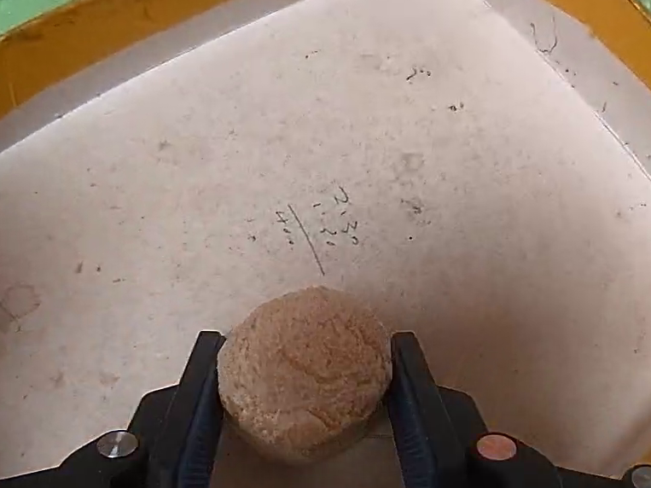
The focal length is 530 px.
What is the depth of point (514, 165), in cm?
15.0
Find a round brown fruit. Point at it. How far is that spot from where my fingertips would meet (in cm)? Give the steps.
Where the fingertips would meet: at (305, 356), depth ≈ 12.9 cm
Round brown fruit: at (306, 385), depth ≈ 9.9 cm
Forward = object depth − fingertip depth = 9.9 − 12.9 = -3.0 cm
Right of the fingertips ≈ 0.0 cm
Down from the fingertips ≈ -0.3 cm
Straight-line distance = √(forward² + right² + down²) = √((-3.0)² + 0.0² + (-0.3)²) = 3.0 cm
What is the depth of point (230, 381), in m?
0.100
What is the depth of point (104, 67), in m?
0.153
